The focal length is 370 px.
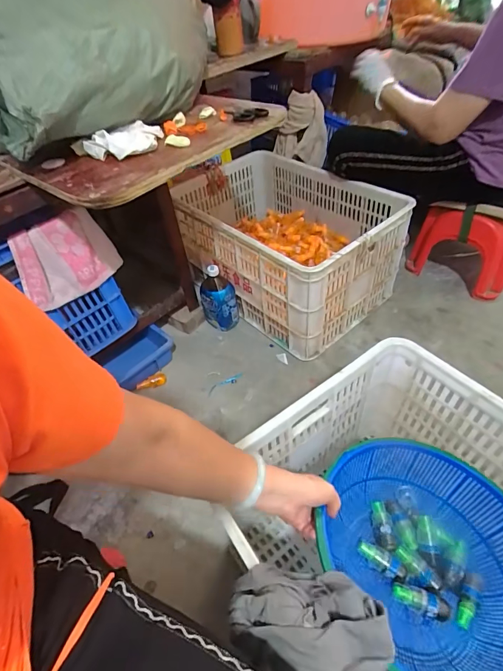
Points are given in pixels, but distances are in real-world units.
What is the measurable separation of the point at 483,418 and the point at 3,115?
0.93 m

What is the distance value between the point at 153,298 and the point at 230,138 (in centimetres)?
85.8

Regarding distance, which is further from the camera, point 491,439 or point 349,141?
point 349,141

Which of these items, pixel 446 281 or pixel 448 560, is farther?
pixel 446 281

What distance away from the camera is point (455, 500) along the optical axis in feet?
2.07

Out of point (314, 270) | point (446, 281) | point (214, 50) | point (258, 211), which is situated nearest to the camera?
point (314, 270)

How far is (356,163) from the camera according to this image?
0.99 m

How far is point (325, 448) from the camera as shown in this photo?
73.7 centimetres

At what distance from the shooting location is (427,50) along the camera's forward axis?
1201mm

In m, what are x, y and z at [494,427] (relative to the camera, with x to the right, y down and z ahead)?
(0.370, 0.140, 0.560)

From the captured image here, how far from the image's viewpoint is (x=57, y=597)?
1.109ft

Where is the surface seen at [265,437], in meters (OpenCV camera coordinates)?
(0.020, 0.149, 0.534)

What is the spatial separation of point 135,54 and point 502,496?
37.00 inches

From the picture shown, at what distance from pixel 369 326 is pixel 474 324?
0.29 meters

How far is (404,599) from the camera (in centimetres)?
54.9

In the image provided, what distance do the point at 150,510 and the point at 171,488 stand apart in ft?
1.44

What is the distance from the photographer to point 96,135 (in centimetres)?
59.8

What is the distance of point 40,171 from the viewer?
0.61m

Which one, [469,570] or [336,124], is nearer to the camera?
[469,570]

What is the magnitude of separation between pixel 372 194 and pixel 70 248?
0.80 meters

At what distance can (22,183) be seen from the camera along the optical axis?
0.64 metres

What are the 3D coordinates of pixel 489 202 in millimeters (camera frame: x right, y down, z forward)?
(642, -357, 988)

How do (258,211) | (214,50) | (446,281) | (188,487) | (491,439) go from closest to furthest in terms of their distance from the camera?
(188,487) → (491,439) → (214,50) → (446,281) → (258,211)
